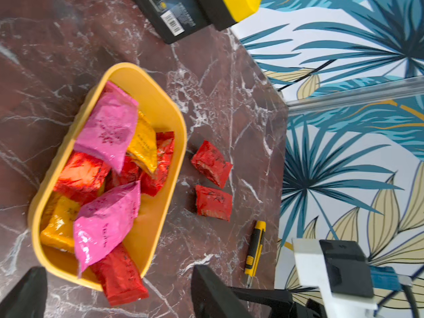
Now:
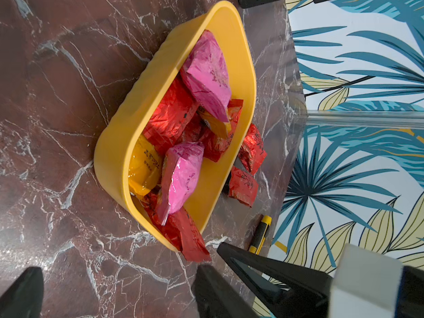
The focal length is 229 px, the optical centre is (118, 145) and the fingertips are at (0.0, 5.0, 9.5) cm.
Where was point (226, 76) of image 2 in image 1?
[129, 128]
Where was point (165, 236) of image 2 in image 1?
[98, 284]
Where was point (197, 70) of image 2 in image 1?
[84, 139]
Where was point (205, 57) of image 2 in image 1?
[94, 124]
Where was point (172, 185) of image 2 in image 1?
[82, 241]
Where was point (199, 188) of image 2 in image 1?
[142, 225]
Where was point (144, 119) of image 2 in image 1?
[47, 189]
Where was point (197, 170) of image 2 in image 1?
[113, 218]
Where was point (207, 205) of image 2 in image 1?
[150, 239]
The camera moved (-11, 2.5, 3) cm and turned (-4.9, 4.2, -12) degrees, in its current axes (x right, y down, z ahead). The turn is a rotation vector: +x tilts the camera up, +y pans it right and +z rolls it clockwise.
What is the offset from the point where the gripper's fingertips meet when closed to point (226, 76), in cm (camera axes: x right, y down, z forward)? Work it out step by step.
Same point in image 1: (129, 128)
Lens distortion: small
With the camera's turn undone = (129, 128) rotated by (4.9, -4.2, 12) degrees = (118, 109)
Disparity in x = 118 - 226 = -108 px
Pixels from centre = 118 - 118 = 0 px
Depth = (focal length * move right - pixels from centre * move ahead) / disparity = (229 * (-11) - 0 * 3) / (-108) = (-2519 - 0) / (-108) = -2519 / (-108) = 23.3 cm
Right of the camera ~ 11.0 cm
Down from the camera ~ -6.6 cm
From the fingertips = (right, down, depth) - fingertips = (11.0, -6.6, 23.3) - (0.0, 5.0, 9.5) = (11.0, -11.6, 13.8) cm
Between the fingers? no
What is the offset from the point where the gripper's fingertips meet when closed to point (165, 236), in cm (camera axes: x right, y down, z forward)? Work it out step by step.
Same point in image 1: (98, 284)
Lens distortion: small
With the camera's turn undone = (98, 284) rotated by (4.9, -4.2, 12) degrees = (57, 252)
Disparity in x = 57 - 165 = -108 px
Pixels from centre = 57 - 118 = -61 px
Depth = (focal length * move right - pixels from centre * move ahead) / disparity = (229 * (-11) - (-61) * 3) / (-108) = (-2519 - (-183)) / (-108) = -2336 / (-108) = 21.6 cm
Right of the camera ~ 4.5 cm
Down from the camera ~ 8.1 cm
From the fingertips = (right, down, depth) - fingertips = (4.5, 8.1, 21.6) - (0.0, 5.0, 9.5) = (4.5, 3.1, 12.1) cm
Between the fingers? no
